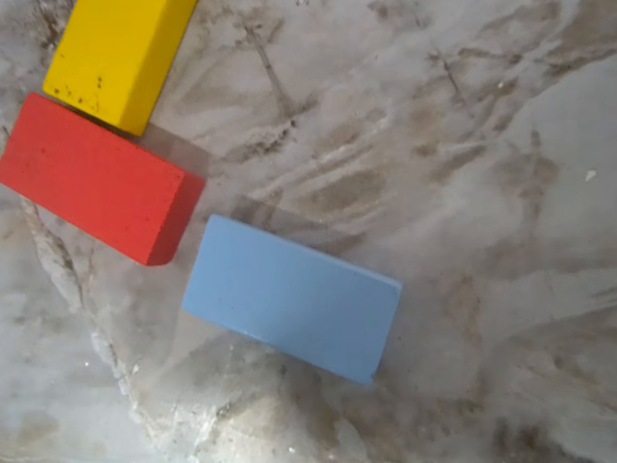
width across the short red block located at (x=120, y=194) = 1 inch
longest side of the short blue block located at (x=271, y=290) = 2 inches
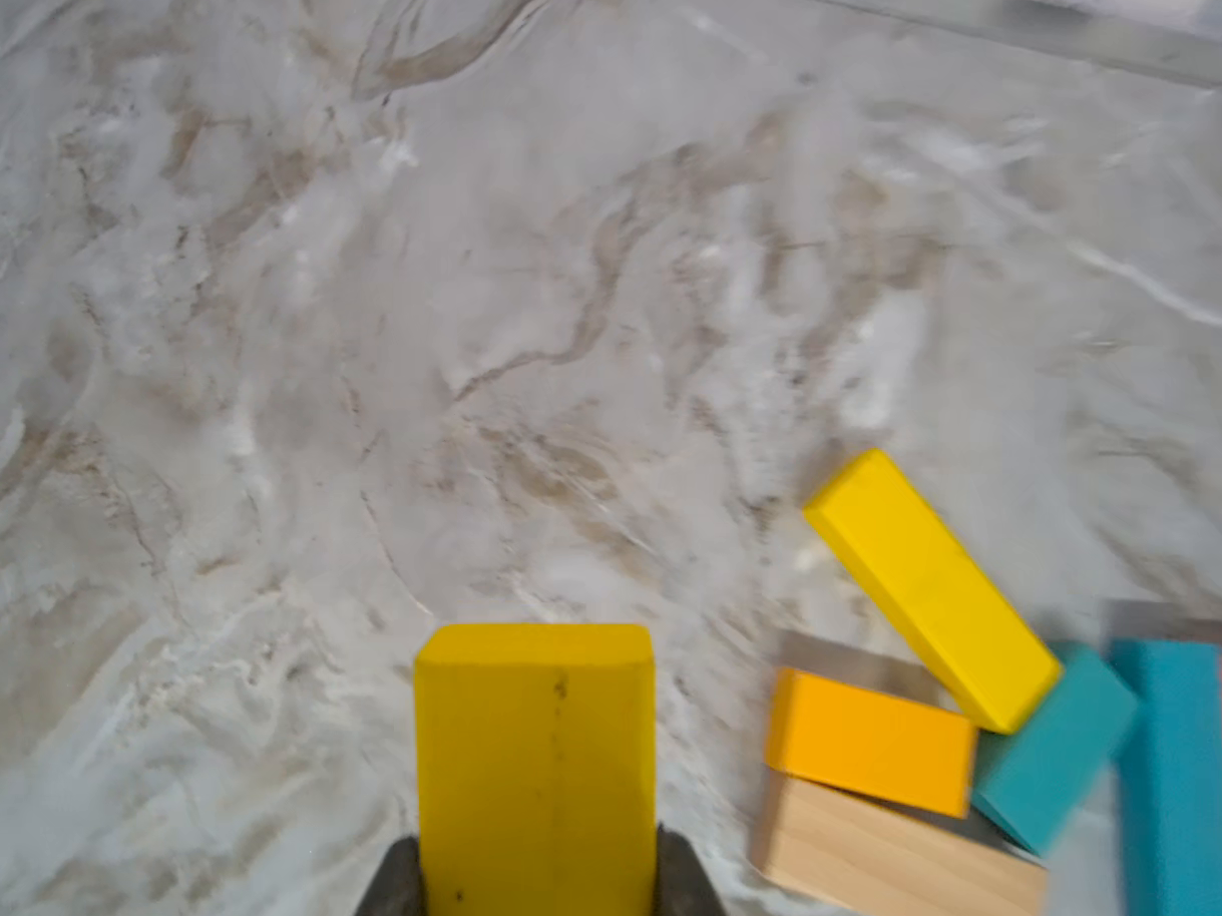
longest side of the orange block located at (x=857, y=739) = 3 inches
